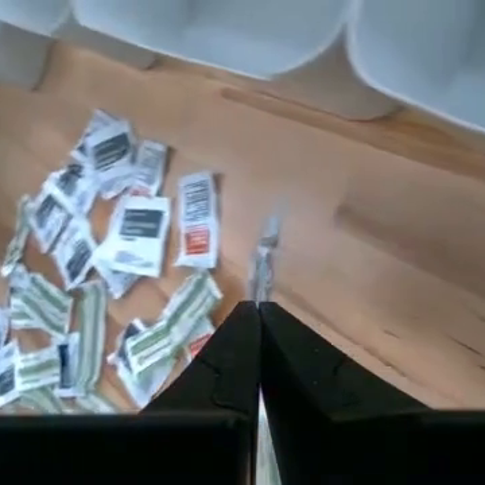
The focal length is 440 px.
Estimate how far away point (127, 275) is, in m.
0.322
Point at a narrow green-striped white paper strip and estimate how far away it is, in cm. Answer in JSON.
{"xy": [92, 303], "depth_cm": 35.0}
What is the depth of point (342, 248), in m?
0.217
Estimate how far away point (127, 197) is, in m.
0.328
